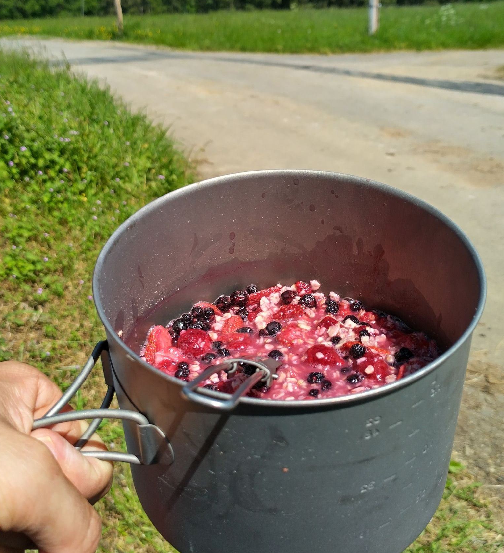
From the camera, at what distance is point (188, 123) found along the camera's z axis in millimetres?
7676

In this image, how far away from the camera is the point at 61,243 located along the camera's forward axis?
4473 millimetres

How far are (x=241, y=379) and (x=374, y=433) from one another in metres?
0.59

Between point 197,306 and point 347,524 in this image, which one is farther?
point 197,306

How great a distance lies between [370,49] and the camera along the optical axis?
13872mm

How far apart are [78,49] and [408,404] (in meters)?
16.6

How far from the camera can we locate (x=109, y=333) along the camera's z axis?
1275 mm

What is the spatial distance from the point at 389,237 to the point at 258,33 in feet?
49.3

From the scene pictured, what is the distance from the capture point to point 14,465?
3.01ft

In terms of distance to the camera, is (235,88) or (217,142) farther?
(235,88)

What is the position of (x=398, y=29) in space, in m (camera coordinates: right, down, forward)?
(3.83, -6.44, 15.24)

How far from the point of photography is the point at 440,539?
2.57 m

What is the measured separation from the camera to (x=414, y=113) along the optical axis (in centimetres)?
810

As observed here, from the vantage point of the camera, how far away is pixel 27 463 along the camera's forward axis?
0.93 meters

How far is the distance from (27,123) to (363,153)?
3.51 m

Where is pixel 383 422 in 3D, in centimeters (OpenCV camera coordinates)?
(25, 28, 114)

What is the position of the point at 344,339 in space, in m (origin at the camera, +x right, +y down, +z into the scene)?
(0.32, 0.22, 2.03)

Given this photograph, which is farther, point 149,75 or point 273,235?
point 149,75

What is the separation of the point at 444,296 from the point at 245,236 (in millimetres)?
753

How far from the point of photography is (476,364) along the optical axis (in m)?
3.51

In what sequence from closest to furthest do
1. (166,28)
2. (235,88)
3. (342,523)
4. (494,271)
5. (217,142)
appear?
1. (342,523)
2. (494,271)
3. (217,142)
4. (235,88)
5. (166,28)

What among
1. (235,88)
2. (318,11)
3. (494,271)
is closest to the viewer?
(494,271)

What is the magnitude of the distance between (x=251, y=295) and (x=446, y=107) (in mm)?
7014
